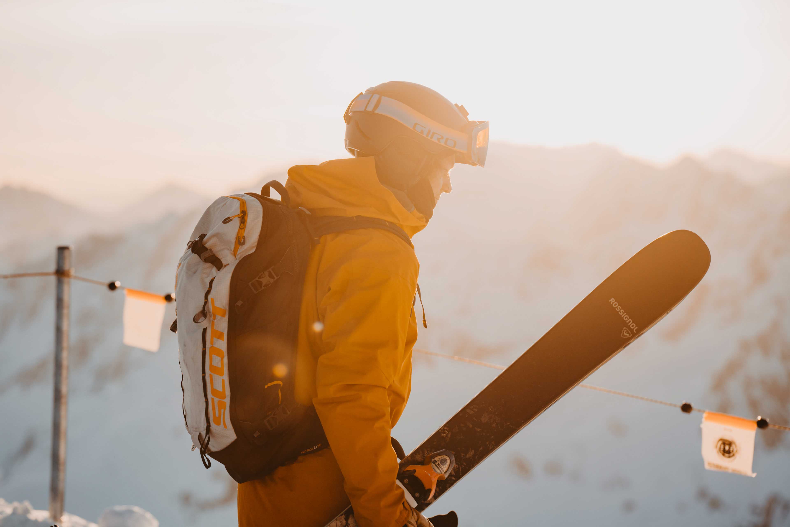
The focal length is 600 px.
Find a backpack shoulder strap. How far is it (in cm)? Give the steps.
Location: (351, 225)
Endpoints: (307, 223), (408, 235)
Size in the image = √((408 − 307)² + (235 − 223)²) = 102 px
Real size ≈ 16.7 cm
Distance = focal length × real size / size in the image = 600 × 16.7 / 102 = 98.2 cm
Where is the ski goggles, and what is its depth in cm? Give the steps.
Location: (428, 126)
Endpoints: (354, 98), (487, 150)
Size in the image = √((487 − 354)² + (150 − 98)²) = 143 px
Real size ≈ 28.1 cm
Distance = focal length × real size / size in the image = 600 × 28.1 / 143 = 117.9 cm
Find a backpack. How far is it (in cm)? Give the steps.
Location: (249, 328)
Endpoints: (237, 479), (268, 183)
Size in the image = √((268 − 237)² + (479 − 183)²) = 298 px
Real size ≈ 47.4 cm
Distance = focal length × real size / size in the image = 600 × 47.4 / 298 = 95.4 cm
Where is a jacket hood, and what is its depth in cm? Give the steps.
Location: (348, 192)
Endpoints: (288, 173), (424, 217)
Size in the image = √((424 − 288)² + (217 − 173)²) = 143 px
Real size ≈ 24.6 cm
Distance = focal length × real size / size in the image = 600 × 24.6 / 143 = 103.2 cm
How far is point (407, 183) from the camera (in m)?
1.12
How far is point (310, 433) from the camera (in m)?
1.00
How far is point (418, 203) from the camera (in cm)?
110.8
